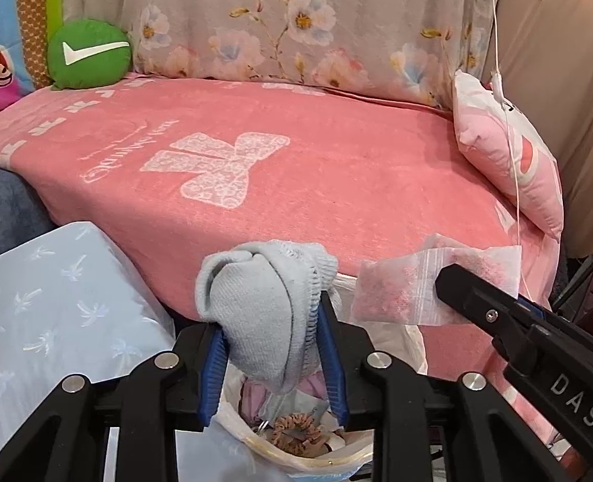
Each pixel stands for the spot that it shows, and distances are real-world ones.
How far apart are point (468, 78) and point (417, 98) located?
0.183 m

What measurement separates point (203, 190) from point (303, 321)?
0.419 meters

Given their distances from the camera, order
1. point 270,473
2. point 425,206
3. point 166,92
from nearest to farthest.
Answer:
1. point 270,473
2. point 425,206
3. point 166,92

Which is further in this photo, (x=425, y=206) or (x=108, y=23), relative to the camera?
(x=108, y=23)

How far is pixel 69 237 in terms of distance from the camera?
16.86 inches

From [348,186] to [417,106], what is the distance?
0.523 m

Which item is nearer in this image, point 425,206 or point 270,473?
point 270,473

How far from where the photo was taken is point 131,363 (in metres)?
0.302

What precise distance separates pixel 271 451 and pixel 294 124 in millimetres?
649

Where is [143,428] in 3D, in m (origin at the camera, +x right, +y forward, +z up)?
(-0.030, 0.051, -0.039)

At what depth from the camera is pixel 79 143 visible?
57.2 centimetres

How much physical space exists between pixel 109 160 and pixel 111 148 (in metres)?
0.060

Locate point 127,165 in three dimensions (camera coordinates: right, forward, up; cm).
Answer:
(-30.8, 51.5, 13.6)

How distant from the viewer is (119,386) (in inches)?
2.60

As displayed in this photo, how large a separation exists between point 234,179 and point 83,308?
0.311 m

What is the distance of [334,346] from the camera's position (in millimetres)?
86

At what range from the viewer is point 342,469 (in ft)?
0.769

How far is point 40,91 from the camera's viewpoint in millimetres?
793

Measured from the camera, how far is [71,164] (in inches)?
19.90

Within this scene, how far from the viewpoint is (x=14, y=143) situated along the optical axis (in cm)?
55.9

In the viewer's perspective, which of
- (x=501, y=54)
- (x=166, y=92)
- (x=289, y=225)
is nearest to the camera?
(x=289, y=225)

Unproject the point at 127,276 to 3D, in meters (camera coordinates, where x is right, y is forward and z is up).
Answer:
(-0.238, 0.405, -0.054)
